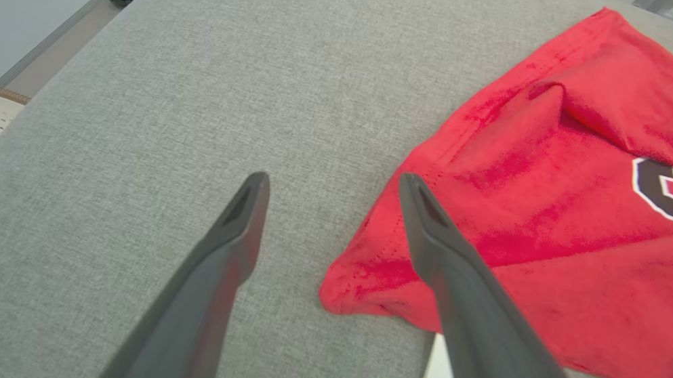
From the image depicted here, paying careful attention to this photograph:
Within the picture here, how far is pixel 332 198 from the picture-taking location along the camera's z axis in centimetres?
18.1

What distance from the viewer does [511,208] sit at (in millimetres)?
179

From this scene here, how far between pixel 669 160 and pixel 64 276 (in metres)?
0.348

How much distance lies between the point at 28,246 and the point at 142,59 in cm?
13.4

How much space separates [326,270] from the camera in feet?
0.546

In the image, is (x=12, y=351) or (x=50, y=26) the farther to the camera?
(x=50, y=26)

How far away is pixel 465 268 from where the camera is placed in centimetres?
7.3

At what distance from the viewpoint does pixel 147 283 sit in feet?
0.518

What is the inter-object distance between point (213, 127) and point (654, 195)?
10.40 inches

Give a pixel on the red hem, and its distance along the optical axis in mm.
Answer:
(379, 270), 159 mm

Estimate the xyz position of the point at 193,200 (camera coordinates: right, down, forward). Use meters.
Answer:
(-0.077, 0.006, 0.175)

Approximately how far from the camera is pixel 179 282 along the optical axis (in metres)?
0.069

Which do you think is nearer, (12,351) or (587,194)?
(12,351)

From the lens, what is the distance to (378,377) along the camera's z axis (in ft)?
0.501

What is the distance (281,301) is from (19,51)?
68.9 cm

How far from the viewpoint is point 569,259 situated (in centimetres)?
16.6

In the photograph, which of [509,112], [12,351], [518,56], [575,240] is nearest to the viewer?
[12,351]

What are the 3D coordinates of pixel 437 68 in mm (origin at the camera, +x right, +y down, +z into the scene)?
(71, -85, 227)
